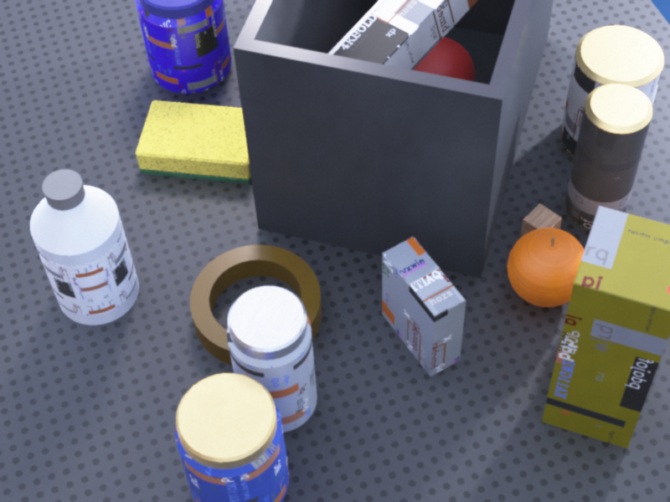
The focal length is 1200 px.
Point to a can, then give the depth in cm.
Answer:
[607, 151], 95.2 cm

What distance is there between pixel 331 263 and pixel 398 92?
0.214 m

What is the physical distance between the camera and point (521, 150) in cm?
109.6

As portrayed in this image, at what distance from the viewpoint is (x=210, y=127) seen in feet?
3.560

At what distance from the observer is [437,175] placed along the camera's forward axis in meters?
0.922

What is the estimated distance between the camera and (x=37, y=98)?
1153mm

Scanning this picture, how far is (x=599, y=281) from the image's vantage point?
77.7cm

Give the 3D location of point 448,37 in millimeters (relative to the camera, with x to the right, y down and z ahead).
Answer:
(112, -211, 1180)

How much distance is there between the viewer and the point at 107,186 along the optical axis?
1.086 meters

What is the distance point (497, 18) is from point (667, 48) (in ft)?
0.553

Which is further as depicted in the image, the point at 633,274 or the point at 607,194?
the point at 607,194

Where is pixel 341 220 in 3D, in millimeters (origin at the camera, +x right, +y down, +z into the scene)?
(5, -26, 1006)

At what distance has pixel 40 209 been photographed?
3.033 ft

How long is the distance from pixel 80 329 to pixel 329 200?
0.766ft

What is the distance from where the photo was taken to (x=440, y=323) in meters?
0.899

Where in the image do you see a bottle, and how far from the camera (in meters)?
(84,249), 0.918 meters

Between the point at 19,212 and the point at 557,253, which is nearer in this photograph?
the point at 557,253

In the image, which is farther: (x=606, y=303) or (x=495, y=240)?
(x=495, y=240)

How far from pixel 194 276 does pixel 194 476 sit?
234mm
